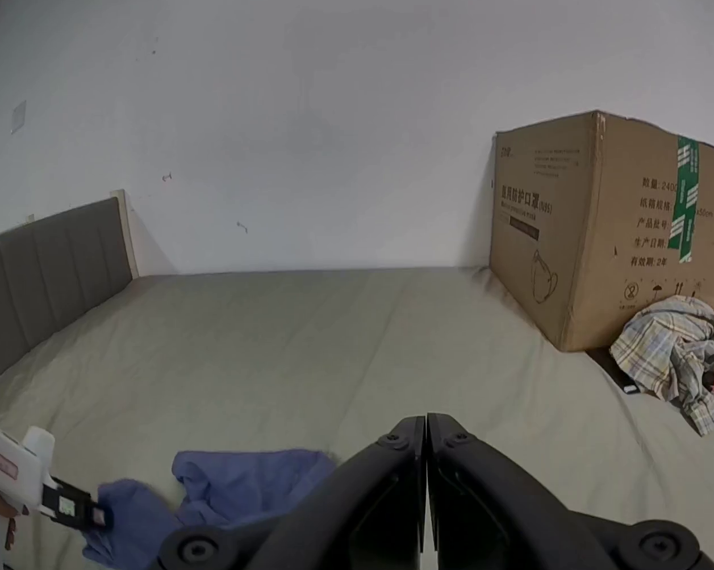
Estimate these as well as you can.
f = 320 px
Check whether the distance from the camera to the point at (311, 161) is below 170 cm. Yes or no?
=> Yes
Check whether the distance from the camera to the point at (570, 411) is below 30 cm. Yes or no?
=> No
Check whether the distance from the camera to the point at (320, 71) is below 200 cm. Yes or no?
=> Yes
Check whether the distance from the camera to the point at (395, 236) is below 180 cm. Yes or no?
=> Yes
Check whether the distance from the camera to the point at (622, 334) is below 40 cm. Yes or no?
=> No
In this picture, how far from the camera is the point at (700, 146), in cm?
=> The distance from the camera to the point at (700, 146) is 35.4 cm.
